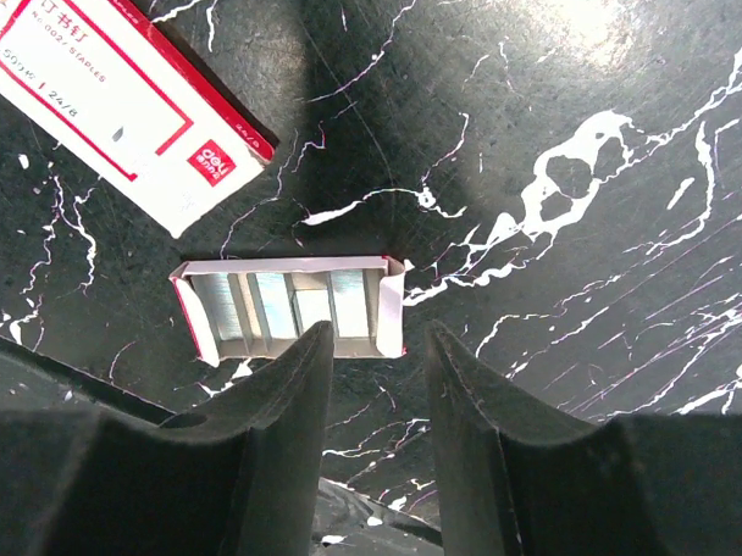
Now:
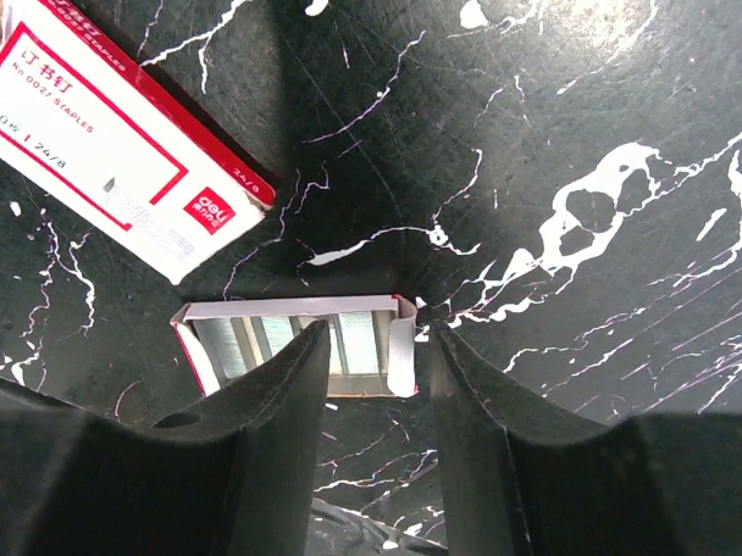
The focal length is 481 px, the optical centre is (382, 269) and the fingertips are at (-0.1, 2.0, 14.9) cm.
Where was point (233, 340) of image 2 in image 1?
[229, 300]
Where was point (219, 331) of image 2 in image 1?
[215, 289]
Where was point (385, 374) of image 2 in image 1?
[374, 337]
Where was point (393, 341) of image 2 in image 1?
[382, 300]
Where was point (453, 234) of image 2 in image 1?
[440, 197]
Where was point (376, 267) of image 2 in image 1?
[367, 228]
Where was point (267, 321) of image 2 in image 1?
[263, 278]
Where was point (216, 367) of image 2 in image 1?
[213, 329]
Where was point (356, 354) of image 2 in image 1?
[347, 314]
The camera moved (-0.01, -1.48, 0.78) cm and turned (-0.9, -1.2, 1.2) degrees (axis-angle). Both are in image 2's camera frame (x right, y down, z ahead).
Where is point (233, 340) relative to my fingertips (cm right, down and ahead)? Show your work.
Same point in image 1: (229, 300)
Lens distortion: small
Without the rotation = (229, 300) rotated by (0.9, 1.2, -1.2) degrees = (241, 295)
Disparity in y = 295 - 340 = -45 px
Pixels from centre = 295 - 269 = 26 px
Depth = (focal length × move down - pixels from centre × move ahead) / disparity = (481 × (-1.48) - 26 × 0.78) / (-45) = (-711.88 - 20.28) / (-45) = -732.16 / (-45) = 16.3 cm
Right of the camera = (x - centre x) × depth / focal length = (233 - 382) × 16.3 / 481 = -5.0 cm
Down from the camera = (y - centre y) × depth / focal length = (340 - 269) × 16.3 / 481 = 2.4 cm
Offset = (right, down, depth) - fingertips = (-5.0, 2.4, 16.3) - (-0.1, 2.0, 14.9) = (-4.9, 0.4, 1.4) cm
Between the fingers? maybe
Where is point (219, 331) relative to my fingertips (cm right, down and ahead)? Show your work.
Same point in image 1: (215, 289)
Lens distortion: small
Without the rotation = (215, 289) rotated by (0.9, 1.2, -1.2) degrees = (227, 285)
Disparity in y = 285 - 331 = -46 px
Pixels from centre = 285 - 269 = 16 px
Depth = (focal length × move down - pixels from centre × move ahead) / disparity = (481 × (-1.48) - 16 × 0.78) / (-46) = (-711.88 - 12.48) / (-46) = -724.36 / (-46) = 15.7 cm
Right of the camera = (x - centre x) × depth / focal length = (219 - 382) × 15.7 / 481 = -5.3 cm
Down from the camera = (y - centre y) × depth / focal length = (331 - 269) × 15.7 / 481 = 2.0 cm
Offset = (right, down, depth) - fingertips = (-5.3, 2.0, 15.7) - (-0.1, 2.0, 14.9) = (-5.2, 0.0, 0.8) cm
Between the fingers? no
